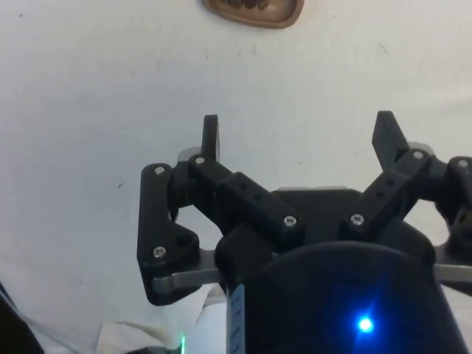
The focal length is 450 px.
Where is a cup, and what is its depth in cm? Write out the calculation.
Location: (254, 11)
Edge pixels: (216, 14), (299, 14)
Span in pixels = 299 - 216 = 83 px
True span: about 8.0 cm
Depth = focal length * true span / span in pixels = 450 * 8.0 / 83 = 43.4 cm
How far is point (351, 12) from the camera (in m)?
0.444
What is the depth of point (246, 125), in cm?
52.6
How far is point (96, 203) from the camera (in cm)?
60.1
